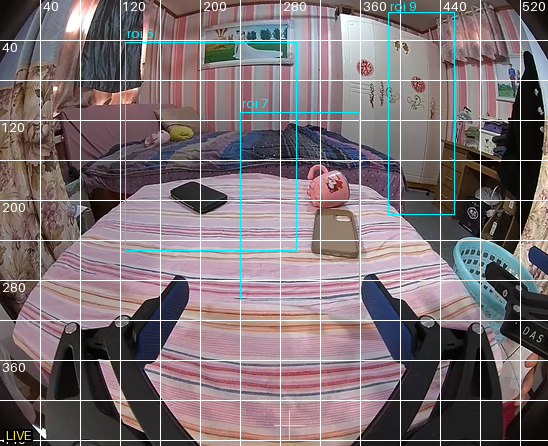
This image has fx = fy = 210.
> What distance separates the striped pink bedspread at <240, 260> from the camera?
29.1 centimetres.
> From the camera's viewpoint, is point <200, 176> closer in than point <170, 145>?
Yep.
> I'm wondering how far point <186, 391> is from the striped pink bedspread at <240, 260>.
19.1 centimetres.
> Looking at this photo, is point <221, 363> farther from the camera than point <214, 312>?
Nope.
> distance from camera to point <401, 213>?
99.2 centimetres.
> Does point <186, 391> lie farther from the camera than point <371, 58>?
Nope.
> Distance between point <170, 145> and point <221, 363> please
161.7 centimetres.
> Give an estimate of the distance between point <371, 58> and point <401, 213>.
200.2 centimetres.
